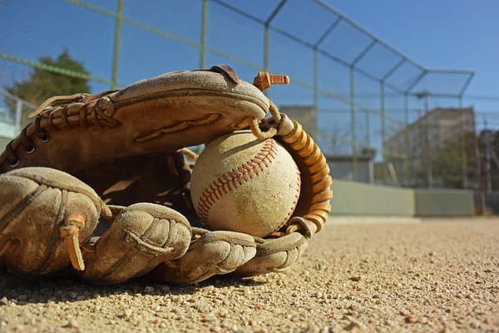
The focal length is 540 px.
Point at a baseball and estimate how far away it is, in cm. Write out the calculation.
Location: (244, 184)
Edges: (191, 177), (298, 191)
Size in the image = sqrt((298 - 191)**2 + (191 - 177)**2) = 108 px
True size ~ 7.4 cm
Distance = focal length * true size / size in the image = 540 * 7.4 / 108 = 37.0 cm
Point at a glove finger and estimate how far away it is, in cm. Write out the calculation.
Location: (136, 243)
Edges: (79, 273), (185, 218)
Size in the image = sqrt((185 - 79)**2 + (273 - 218)**2) = 119 px
True size ~ 7.1 cm
Distance = focal length * true size / size in the image = 540 * 7.1 / 119 = 32.2 cm
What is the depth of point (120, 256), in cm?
32.0
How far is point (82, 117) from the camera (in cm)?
37.8
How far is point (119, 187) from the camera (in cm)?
42.2
